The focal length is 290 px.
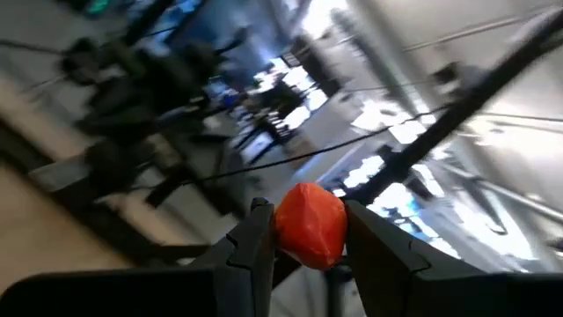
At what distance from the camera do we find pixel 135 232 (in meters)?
0.60

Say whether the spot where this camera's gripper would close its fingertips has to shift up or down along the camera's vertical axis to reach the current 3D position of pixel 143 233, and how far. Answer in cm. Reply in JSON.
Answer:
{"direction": "down", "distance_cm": 13.9}

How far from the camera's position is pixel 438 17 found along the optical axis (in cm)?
269.3

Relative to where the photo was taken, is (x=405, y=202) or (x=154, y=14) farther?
(x=405, y=202)

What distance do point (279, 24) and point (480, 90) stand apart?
915 millimetres

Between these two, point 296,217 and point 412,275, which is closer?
point 412,275

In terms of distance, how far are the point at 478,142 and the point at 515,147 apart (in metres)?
0.47

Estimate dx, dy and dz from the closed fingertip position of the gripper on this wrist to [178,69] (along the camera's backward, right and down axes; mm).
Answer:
(-262, -149, -140)

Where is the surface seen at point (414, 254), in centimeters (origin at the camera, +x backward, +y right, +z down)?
(-6.5, 3.0, 2.1)

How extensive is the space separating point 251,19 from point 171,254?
83.3 centimetres

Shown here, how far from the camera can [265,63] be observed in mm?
1392

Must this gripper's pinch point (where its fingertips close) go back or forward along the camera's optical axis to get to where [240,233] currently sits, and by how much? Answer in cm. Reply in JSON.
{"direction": "back", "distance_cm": 3.2}

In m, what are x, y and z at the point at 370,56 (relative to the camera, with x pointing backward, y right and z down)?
(-3.657, 1.121, -1.349)

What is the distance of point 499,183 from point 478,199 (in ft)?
1.25

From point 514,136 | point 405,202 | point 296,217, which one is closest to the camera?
point 296,217

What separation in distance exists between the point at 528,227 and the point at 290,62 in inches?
148.72

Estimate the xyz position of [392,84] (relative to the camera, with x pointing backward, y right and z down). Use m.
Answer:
(-3.642, 1.398, -0.981)

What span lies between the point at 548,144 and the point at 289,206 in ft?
11.64

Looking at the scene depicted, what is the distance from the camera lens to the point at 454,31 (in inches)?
104.49

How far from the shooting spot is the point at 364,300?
86mm

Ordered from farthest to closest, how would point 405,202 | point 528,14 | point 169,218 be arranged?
point 405,202 > point 528,14 > point 169,218

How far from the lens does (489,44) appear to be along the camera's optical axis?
2.45m

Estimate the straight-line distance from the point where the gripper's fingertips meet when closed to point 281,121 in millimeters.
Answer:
3665

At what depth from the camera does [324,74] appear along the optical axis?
4093 millimetres

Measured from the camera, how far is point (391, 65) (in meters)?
3.41

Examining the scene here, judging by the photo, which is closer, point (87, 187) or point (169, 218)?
point (87, 187)

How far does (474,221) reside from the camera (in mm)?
4166
